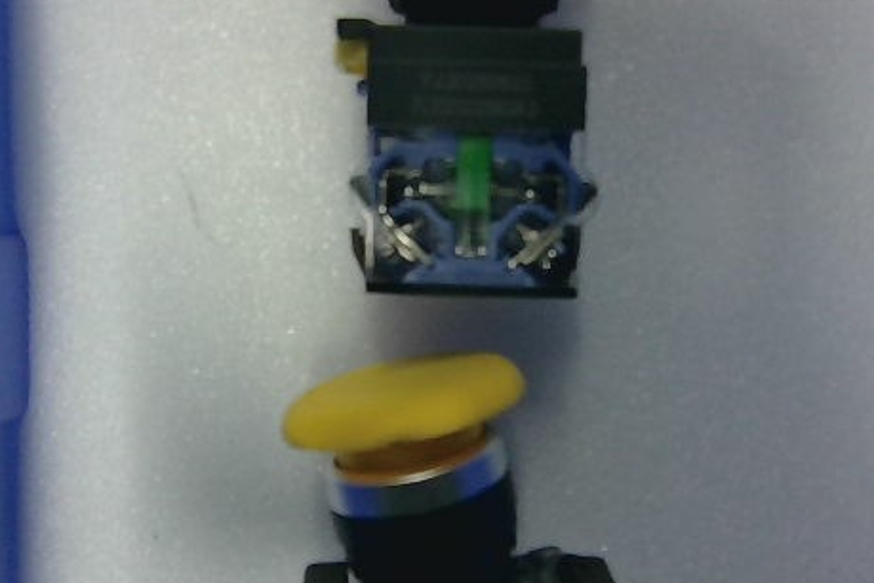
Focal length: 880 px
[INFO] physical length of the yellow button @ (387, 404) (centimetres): 3.8
